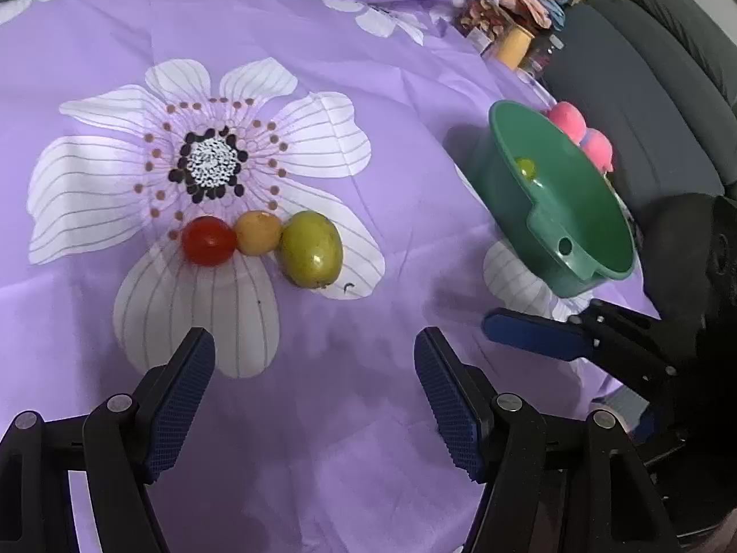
Question: distance between the red tomato at pixel (207, 240) and the purple flowered cloth at pixel (349, 420) (cm)? No need to be exact.
Answer: 12cm

Question: Determine the physical width of the larger green-yellow fruit at pixel (312, 249). Measure in cm. No need to be exact.
Answer: 4cm

Question: How wide does the hand have to open to take the red tomato (cm)? No need to be exact.
Answer: 3cm

Question: So how far away from us is the green bowl in this picture (cm)? No need to be exact.
Answer: 23cm

Question: distance between the larger green-yellow fruit at pixel (312, 249) and the green bowl at pixel (504, 167) (cm)? No need to be exact.
Answer: 16cm

Question: Which object lies further away from the lens, the purple flowered cloth or the small orange-yellow fruit at pixel (258, 234)?
Answer: the small orange-yellow fruit

